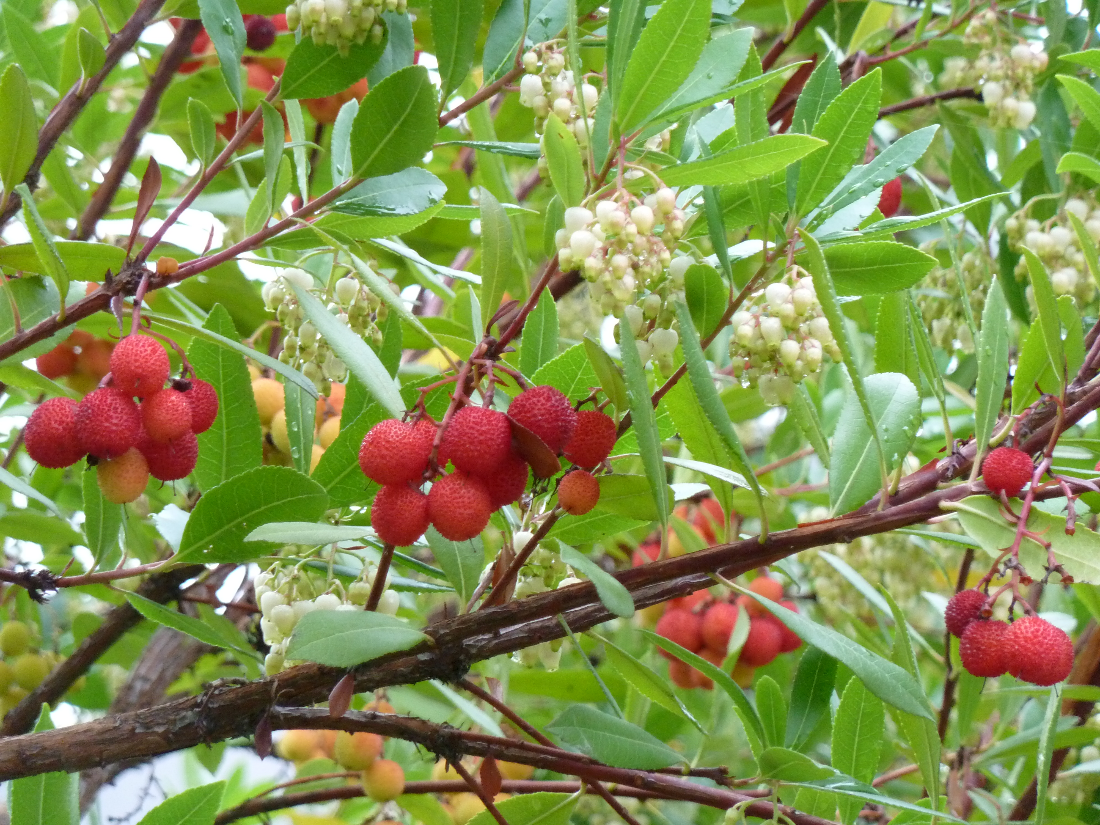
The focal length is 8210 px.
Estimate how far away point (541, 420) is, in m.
2.590
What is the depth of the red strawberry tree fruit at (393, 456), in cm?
238.0
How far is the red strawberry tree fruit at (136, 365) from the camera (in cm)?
259.5
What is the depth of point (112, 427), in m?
2.590
